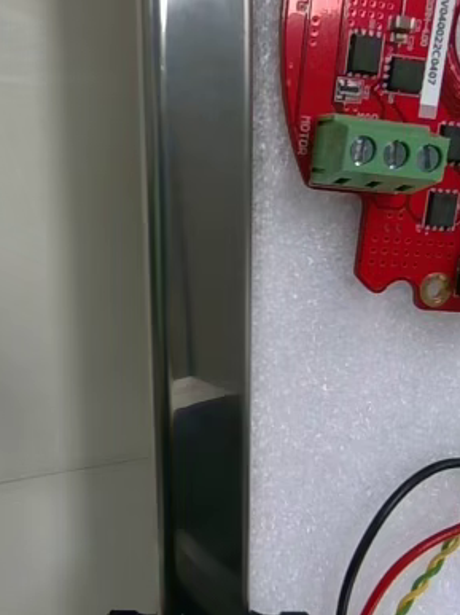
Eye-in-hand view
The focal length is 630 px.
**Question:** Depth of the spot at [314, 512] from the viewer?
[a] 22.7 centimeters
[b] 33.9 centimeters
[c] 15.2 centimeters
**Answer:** [c]

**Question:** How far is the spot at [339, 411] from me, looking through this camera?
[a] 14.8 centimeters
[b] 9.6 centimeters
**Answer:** [a]

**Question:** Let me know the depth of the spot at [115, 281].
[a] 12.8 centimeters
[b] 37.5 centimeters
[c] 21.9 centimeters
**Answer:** [a]

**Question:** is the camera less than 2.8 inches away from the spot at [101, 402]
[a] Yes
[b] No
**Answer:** [b]

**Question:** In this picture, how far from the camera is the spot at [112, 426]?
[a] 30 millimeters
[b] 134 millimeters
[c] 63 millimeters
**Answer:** [b]

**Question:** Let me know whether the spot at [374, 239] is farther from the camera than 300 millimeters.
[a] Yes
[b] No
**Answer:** [b]

